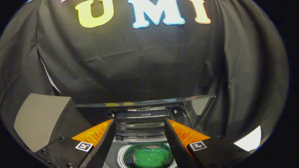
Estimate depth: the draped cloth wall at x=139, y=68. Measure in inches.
roughly 29.7 inches
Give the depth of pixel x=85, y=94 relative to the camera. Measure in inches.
roughly 33.0 inches
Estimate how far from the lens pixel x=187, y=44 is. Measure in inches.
roughly 26.6 inches
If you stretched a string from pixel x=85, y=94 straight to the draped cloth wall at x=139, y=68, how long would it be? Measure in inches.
roughly 23.8 inches
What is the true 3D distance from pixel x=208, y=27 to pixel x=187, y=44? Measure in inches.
roughly 11.2 inches
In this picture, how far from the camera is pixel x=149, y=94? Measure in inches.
roughly 35.9 inches
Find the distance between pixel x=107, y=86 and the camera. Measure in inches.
roughly 32.6 inches
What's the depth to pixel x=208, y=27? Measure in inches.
roughly 23.3 inches
